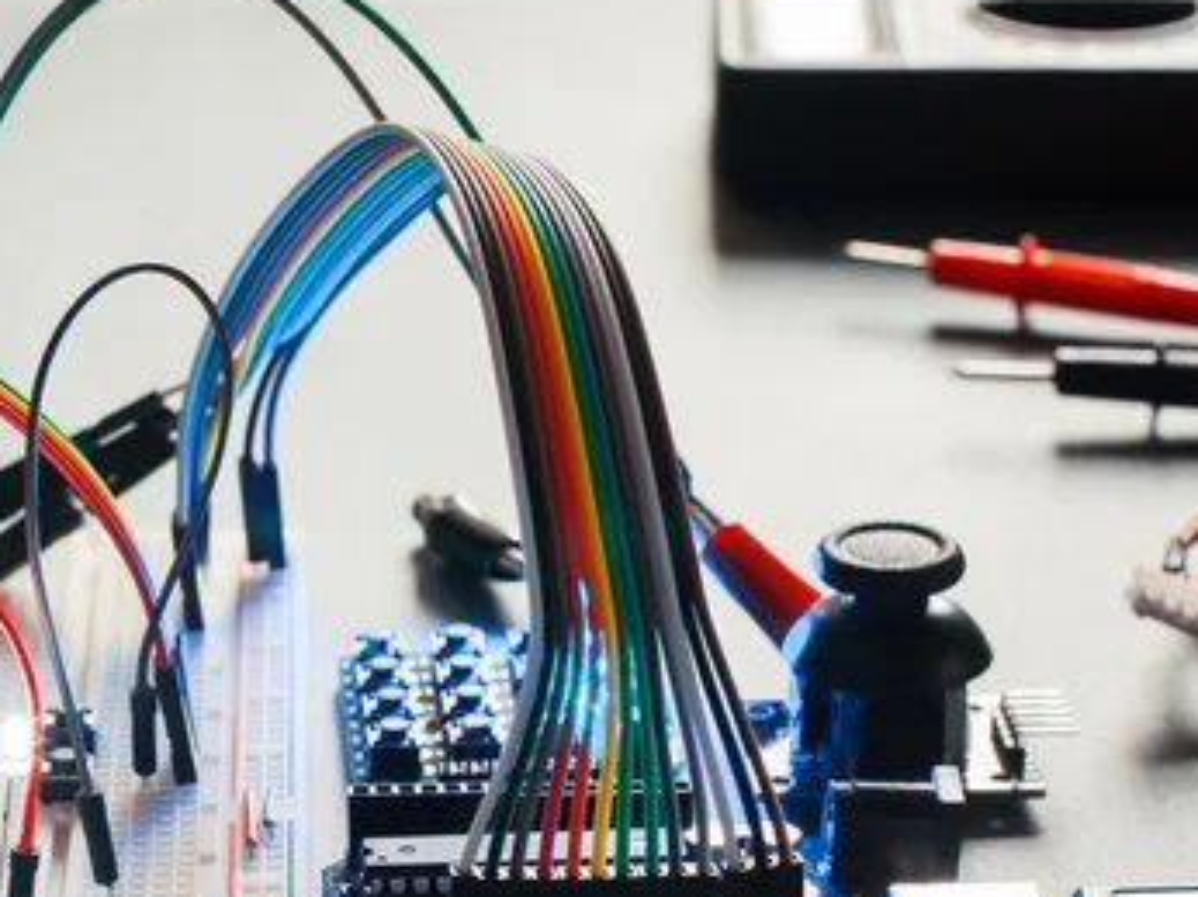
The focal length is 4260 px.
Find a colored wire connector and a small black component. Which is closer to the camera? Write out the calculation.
Colored wire connector: pixel (566, 507), depth ≈ 44.8 cm
Small black component: pixel (884, 659), depth ≈ 50.7 cm
Comparison: 44.8 < 50.7
Closer: colored wire connector
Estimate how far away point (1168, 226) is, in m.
0.675
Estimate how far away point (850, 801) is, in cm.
51.0
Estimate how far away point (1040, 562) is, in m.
0.581
